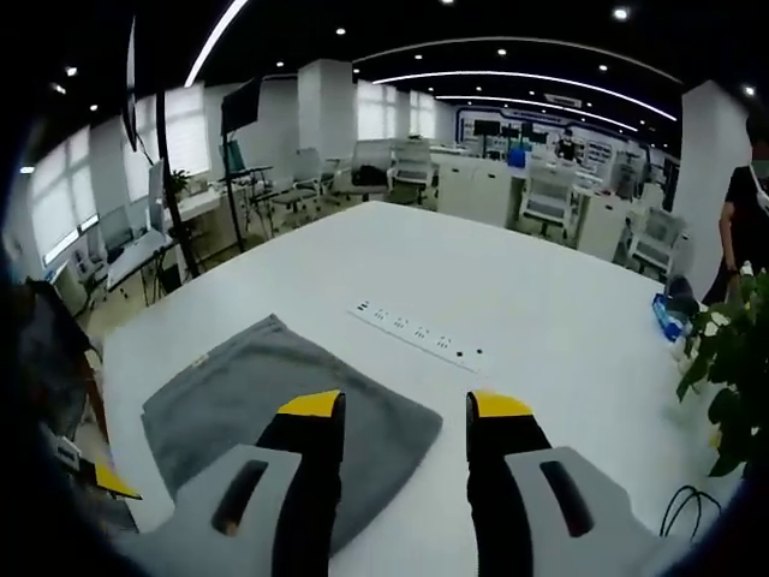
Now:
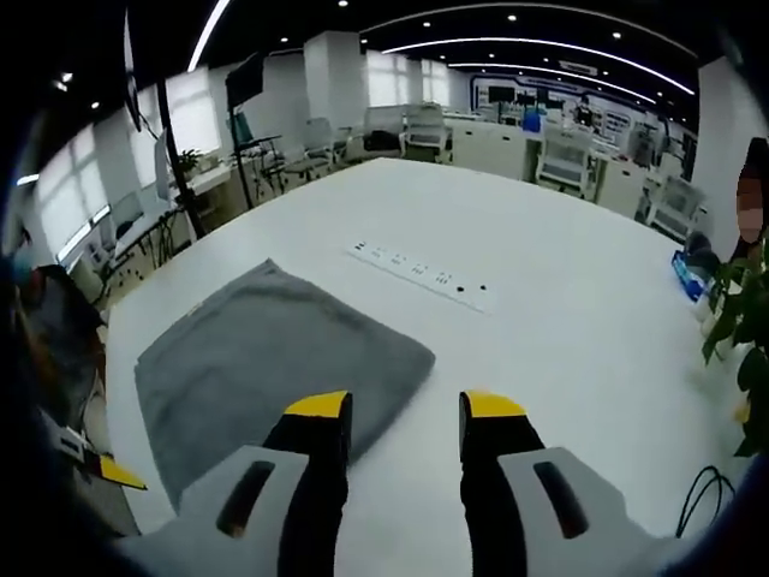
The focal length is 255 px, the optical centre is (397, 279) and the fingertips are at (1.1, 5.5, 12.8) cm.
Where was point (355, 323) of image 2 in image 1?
[368, 391]
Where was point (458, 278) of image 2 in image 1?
[457, 342]
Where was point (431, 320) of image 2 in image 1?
[436, 384]
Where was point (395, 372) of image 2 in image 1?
[407, 435]
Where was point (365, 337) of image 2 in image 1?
[378, 403]
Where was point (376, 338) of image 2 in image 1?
[389, 405]
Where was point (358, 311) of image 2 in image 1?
[370, 379]
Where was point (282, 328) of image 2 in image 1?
[296, 392]
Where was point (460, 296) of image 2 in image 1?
[460, 360]
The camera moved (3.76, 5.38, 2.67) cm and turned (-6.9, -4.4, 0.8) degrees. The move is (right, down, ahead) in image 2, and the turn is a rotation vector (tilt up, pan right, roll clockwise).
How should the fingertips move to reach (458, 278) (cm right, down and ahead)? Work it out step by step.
Match in image 1: (457, 342)
Lens distortion: too large to triangulate
Depth by eye ≈ 36.7 cm
Right of the camera = (x - centre x) * depth / focal length = (458 - 397) * 36.7 / 255 = 8.8 cm
Down from the camera = (y - centre y) * depth / focal length = (278 - 279) * 36.7 / 255 = -0.1 cm
From the fingertips = (right, down, depth) - fingertips = (8.8, -0.1, 36.7) - (1.1, 5.5, 12.8) = (7.7, -5.6, 23.9) cm
If I closed now, would that point be between the fingertips? no
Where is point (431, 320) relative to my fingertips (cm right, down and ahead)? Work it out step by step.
Match in image 1: (436, 384)
Lens distortion: too large to triangulate
Depth by eye ≈ 30.9 cm
Right of the camera = (x - centre x) * depth / focal length = (431 - 397) * 30.9 / 255 = 4.1 cm
Down from the camera = (y - centre y) * depth / focal length = (320 - 279) * 30.9 / 255 = 5.0 cm
From the fingertips = (right, down, depth) - fingertips = (4.1, 5.0, 30.9) - (1.1, 5.5, 12.8) = (3.0, -0.5, 18.1) cm
If I closed now, would that point be between the fingertips? no
